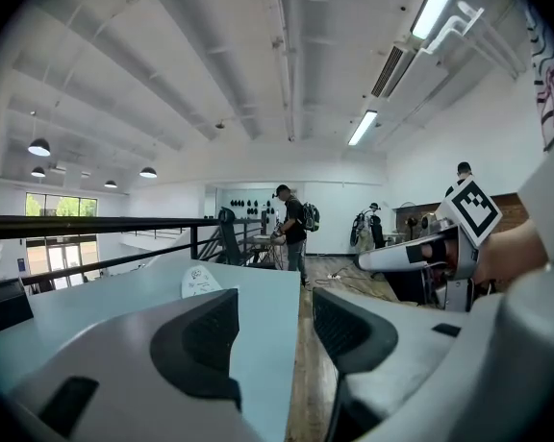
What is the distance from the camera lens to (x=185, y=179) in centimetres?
473.1

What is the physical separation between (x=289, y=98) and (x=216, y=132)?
279.4cm

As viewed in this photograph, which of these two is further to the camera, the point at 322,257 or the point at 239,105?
the point at 322,257

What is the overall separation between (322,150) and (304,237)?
3224 millimetres

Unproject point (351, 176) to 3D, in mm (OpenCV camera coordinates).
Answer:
(2233, -1343, 3976)

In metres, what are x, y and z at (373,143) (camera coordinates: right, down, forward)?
(2.868, -2.306, 3.545)

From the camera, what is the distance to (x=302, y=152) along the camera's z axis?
13.807 ft

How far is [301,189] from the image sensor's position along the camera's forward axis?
4.246 m

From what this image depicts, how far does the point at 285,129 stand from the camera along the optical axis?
150.55 inches

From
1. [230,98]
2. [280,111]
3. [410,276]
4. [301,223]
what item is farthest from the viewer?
[280,111]

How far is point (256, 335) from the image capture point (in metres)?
0.299

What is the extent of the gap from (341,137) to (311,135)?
93.5cm

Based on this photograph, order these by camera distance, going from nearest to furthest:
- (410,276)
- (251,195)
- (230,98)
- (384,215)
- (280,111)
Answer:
(410,276) < (230,98) < (280,111) < (384,215) < (251,195)

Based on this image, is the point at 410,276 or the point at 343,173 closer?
the point at 410,276

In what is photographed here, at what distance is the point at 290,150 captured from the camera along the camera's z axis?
4.263 meters

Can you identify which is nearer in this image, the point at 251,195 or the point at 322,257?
the point at 322,257

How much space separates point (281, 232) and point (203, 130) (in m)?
4.179

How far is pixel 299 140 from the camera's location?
13.812 ft

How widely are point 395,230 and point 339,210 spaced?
168.6 cm

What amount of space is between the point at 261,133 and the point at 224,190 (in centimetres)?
295.4

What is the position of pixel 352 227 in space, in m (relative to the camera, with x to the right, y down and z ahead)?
(2.199, 0.187, 3.958)

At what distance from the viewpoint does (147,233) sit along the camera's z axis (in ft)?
15.397

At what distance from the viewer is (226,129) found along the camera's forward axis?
3960 mm
